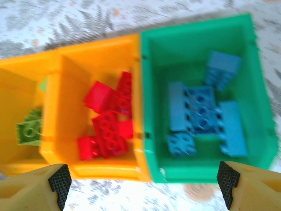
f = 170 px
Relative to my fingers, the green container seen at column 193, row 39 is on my right.
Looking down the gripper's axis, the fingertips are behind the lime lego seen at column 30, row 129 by 5.8 inches.
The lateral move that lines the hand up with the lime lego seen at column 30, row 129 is 6.5 inches to the left.
